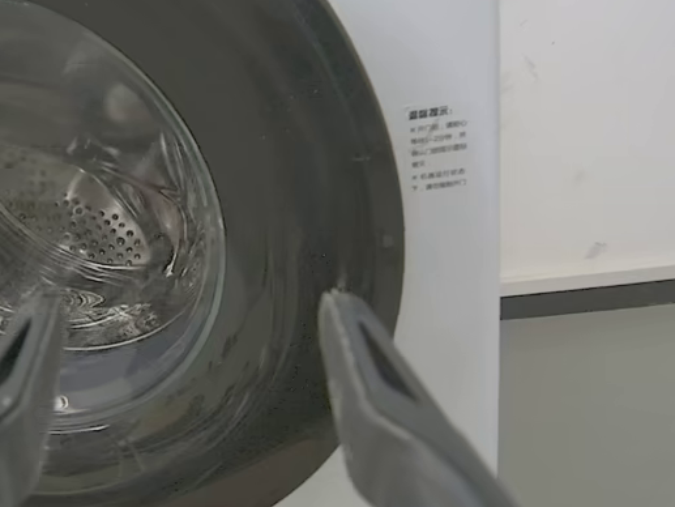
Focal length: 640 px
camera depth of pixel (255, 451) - 40.3 cm
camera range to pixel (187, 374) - 42.1 cm
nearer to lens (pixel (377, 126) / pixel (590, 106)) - pixel (377, 126)
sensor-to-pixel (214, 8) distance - 30.7 cm
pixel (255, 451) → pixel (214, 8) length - 26.1 cm
